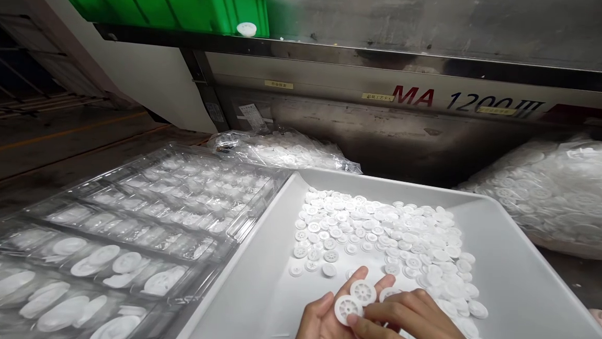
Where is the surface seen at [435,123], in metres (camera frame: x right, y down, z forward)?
(0.346, -0.156, 0.402)

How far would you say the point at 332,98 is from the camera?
0.431 meters

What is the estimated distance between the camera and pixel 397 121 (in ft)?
1.393

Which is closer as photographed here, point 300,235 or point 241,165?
point 300,235

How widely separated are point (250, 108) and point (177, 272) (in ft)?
1.630

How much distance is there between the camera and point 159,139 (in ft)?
7.188

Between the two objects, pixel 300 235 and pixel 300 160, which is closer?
pixel 300 235

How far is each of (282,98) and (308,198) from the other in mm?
358

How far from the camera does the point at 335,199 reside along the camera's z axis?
0.420 meters

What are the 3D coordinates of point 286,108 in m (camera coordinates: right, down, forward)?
(-0.037, -0.223, 0.491)

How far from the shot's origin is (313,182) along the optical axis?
451 mm

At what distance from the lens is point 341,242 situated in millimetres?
338

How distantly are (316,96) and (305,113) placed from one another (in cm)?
6.7

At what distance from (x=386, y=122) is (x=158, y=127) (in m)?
2.716

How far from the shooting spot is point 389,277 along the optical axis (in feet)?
0.580

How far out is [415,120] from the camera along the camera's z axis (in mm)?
408

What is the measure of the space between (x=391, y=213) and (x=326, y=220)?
0.164m

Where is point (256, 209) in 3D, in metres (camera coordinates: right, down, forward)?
(-0.083, 0.102, 0.326)

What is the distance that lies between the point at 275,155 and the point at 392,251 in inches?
14.94

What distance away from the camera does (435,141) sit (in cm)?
42.9
